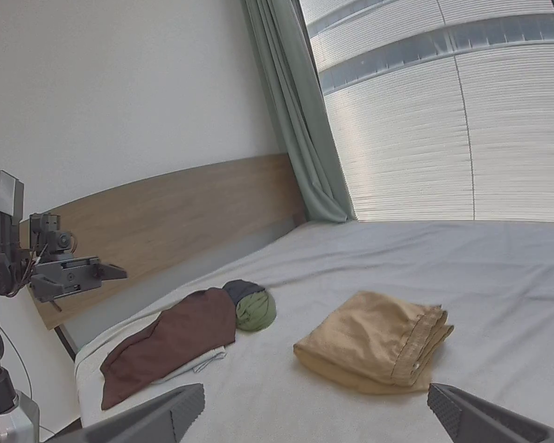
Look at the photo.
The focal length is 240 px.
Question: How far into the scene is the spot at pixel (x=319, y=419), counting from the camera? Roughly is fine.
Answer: 27cm

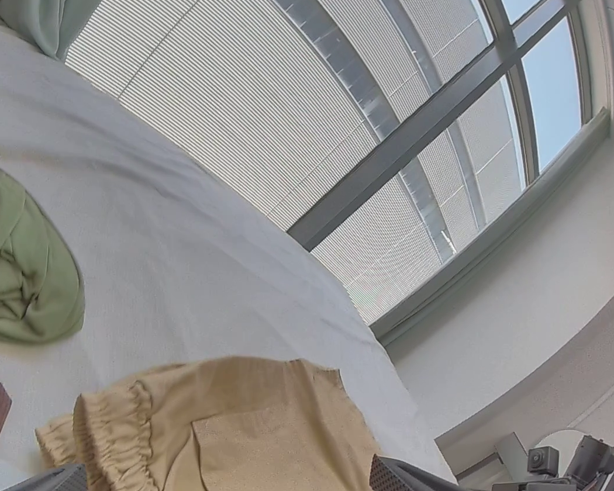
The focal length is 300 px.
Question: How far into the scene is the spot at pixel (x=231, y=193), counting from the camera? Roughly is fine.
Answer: 107cm

